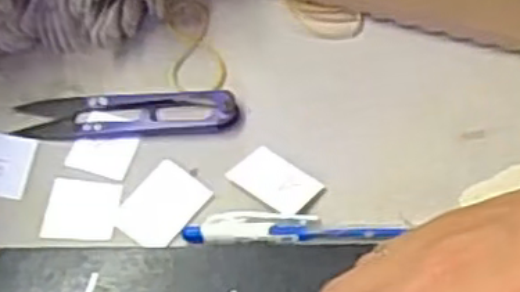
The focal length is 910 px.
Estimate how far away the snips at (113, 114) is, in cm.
41.2
